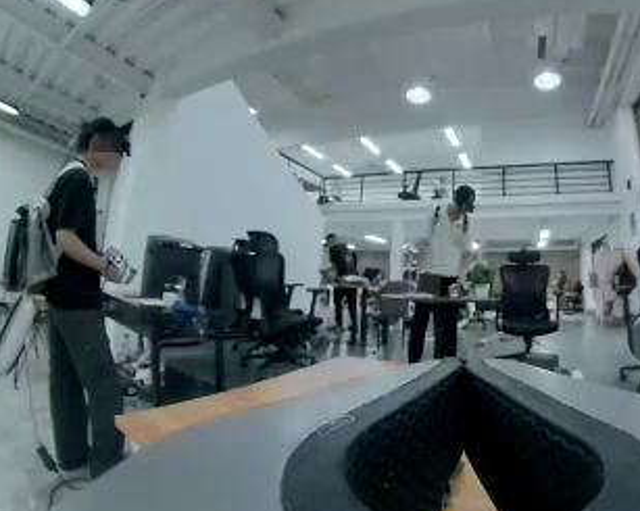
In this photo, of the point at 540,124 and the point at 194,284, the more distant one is the point at 540,124.
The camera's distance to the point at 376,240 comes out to 7.04 metres.
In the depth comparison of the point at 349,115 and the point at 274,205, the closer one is the point at 274,205.
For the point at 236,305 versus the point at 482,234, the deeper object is the point at 482,234.
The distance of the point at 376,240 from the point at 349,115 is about 2.96 metres.
